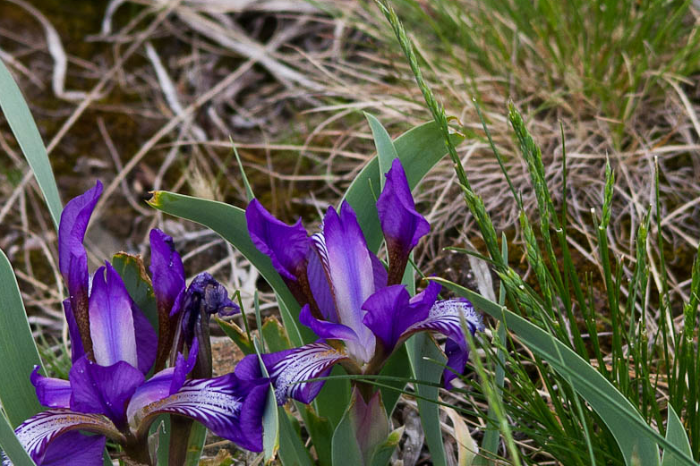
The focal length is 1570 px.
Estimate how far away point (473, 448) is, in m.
0.457
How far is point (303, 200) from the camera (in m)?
0.617
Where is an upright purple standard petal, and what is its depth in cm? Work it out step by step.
Position in the image: (77, 255)
Opposite edges: (78, 196), (79, 336)
Span in pixels = sqrt((79 - 78)^2 + (336 - 196)^2) = 140 px
True span ≈ 3.7 cm
Depth = focal length * true span / span in pixels = 1570 * 3.7 / 140 = 41.5 cm
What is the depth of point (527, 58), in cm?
62.2
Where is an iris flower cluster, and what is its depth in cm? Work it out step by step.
Position in the image: (179, 334)
Opposite edges: (17, 427), (437, 283)
Span in pixels = sqrt((437 - 17)^2 + (427 - 283)^2) = 444 px
True span ≈ 11.8 cm
Depth = focal length * true span / span in pixels = 1570 * 11.8 / 444 = 41.7 cm
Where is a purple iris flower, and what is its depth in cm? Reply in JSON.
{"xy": [131, 364], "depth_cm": 40.9}
